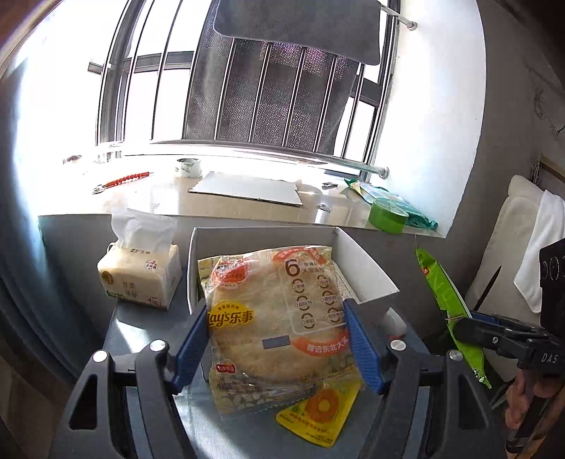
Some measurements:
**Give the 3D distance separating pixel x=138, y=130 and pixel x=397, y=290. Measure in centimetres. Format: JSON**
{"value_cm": 91.8}

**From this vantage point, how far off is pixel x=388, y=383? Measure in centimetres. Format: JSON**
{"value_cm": 5.6}

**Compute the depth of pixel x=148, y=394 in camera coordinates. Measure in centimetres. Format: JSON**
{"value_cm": 4.6}

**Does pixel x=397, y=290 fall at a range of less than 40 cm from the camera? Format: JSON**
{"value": true}

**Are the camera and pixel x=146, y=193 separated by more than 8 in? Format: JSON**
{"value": true}

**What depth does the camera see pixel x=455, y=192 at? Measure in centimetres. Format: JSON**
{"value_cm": 52.6}

